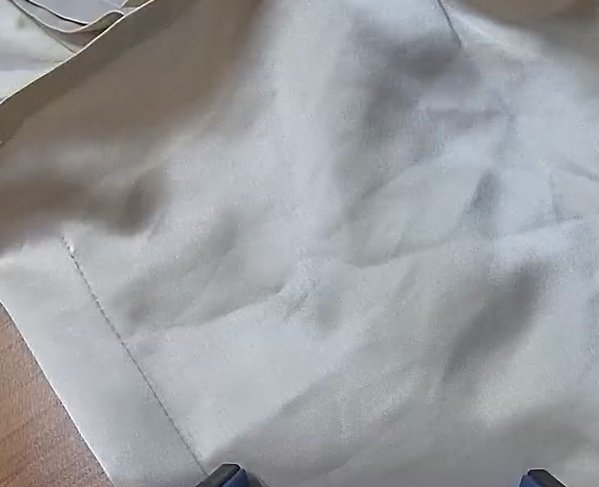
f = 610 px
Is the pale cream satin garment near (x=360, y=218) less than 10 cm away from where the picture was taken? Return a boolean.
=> False
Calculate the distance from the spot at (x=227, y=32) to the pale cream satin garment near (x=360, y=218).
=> It's about 7.6 cm.
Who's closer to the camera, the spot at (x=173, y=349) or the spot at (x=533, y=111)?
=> The spot at (x=173, y=349) is closer.
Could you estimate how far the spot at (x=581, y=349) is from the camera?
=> Roughly 15.7 cm from the viewpoint.
